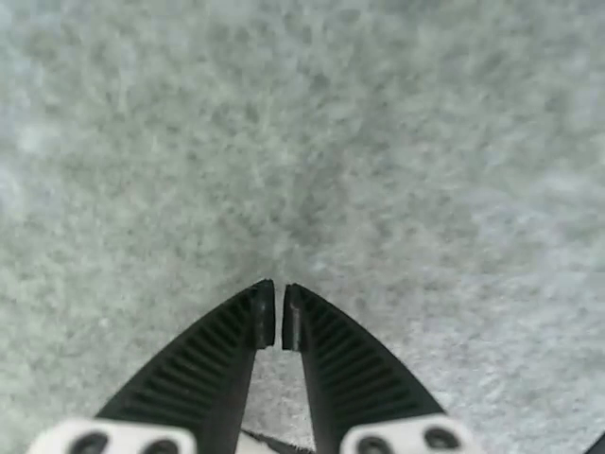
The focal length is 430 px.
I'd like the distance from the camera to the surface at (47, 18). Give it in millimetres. 93 millimetres
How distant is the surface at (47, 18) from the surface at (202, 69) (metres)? 0.035 metres
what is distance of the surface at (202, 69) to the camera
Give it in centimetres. 9.7 centimetres
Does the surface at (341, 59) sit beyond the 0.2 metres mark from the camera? no
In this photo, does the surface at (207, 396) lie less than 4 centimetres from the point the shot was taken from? no
